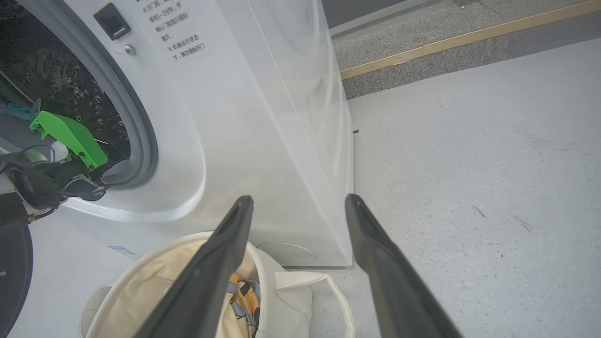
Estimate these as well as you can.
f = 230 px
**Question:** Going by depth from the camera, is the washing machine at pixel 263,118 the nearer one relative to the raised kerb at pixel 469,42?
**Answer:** Yes

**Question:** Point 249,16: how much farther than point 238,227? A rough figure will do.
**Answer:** 0.09 m

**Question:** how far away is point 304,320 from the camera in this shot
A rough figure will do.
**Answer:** 0.36 m

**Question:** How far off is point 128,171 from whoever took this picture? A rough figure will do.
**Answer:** 0.34 m

